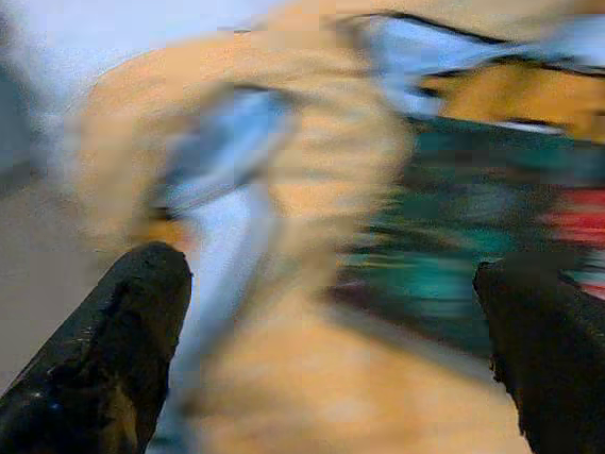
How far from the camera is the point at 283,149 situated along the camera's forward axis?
0.25 m

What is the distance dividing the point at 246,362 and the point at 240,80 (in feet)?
0.59

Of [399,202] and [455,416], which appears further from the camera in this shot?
[399,202]

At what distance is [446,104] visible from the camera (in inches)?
10.25

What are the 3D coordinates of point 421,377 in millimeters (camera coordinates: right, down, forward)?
(48, 61, 176)

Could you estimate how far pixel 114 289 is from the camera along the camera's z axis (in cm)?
7.4

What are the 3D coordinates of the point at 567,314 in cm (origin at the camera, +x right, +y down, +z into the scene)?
(4.4, 1.5, 7.2)

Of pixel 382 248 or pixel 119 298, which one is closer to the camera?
pixel 119 298

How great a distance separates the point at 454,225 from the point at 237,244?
11.0 centimetres

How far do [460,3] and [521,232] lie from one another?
0.15 meters

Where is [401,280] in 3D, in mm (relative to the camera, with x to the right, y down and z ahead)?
(46, 25, 203)

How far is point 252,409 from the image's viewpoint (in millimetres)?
193

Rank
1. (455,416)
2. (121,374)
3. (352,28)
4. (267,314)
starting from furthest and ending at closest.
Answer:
(352,28) → (267,314) → (455,416) → (121,374)

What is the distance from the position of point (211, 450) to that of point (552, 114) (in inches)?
10.28

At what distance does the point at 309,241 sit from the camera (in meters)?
0.22

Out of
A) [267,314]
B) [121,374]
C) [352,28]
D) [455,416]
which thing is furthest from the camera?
[352,28]

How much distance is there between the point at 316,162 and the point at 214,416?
5.48 inches

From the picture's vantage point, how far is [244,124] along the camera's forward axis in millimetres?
265

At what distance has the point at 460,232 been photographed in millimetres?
213

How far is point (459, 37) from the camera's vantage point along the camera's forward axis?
26.6 cm

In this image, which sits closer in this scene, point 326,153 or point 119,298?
point 119,298

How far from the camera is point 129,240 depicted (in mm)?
288
